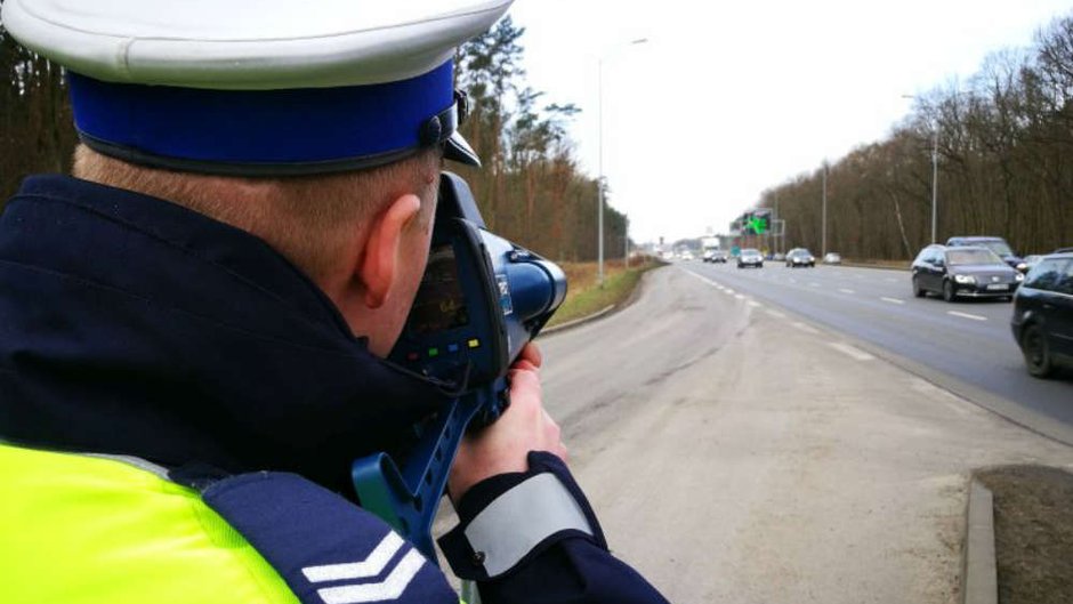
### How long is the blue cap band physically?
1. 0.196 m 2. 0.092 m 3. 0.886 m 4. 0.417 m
1. 0.196 m

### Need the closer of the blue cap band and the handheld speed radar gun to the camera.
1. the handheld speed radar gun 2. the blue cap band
2. the blue cap band

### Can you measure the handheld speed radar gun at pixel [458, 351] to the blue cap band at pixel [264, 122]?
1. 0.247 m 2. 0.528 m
1. 0.247 m

